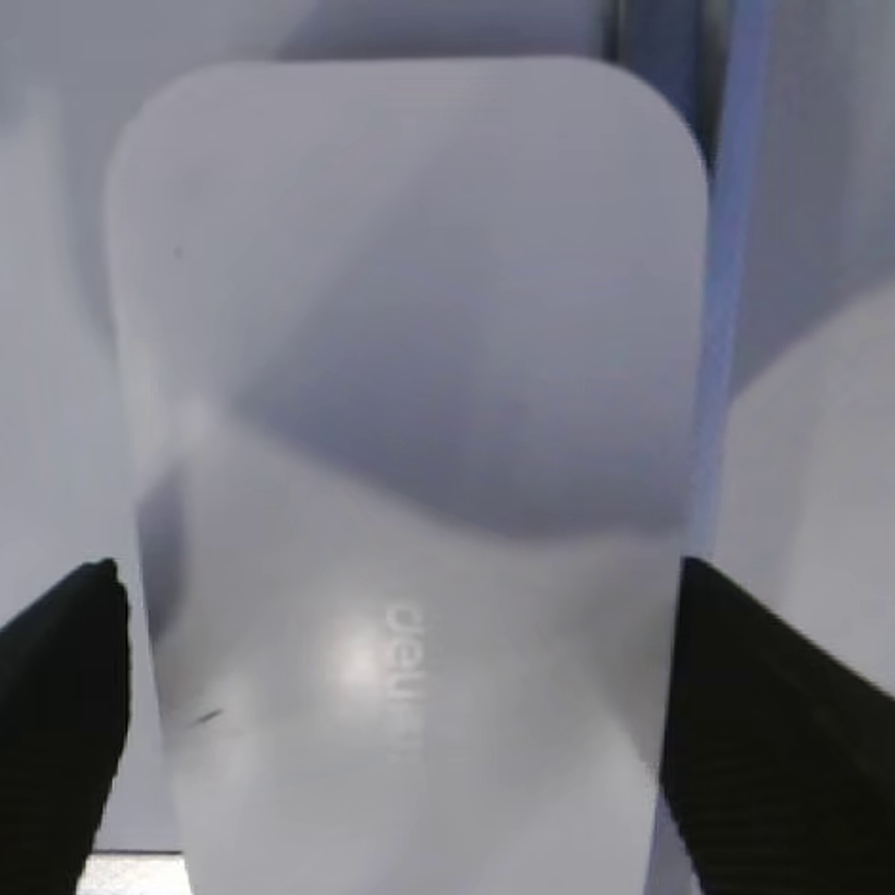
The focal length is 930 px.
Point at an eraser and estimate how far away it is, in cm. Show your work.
Pixel: (406, 381)
Edge pixels: (139, 483), (688, 483)
Apparent size = 688 - 139 = 549 px
Real size ~ 6.2 cm
Distance from the camera = focal length * real size / apparent size = 930 * 6.2 / 549 = 10.5 cm
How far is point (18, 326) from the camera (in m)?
0.135
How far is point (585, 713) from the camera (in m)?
0.117
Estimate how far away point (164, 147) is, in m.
0.100
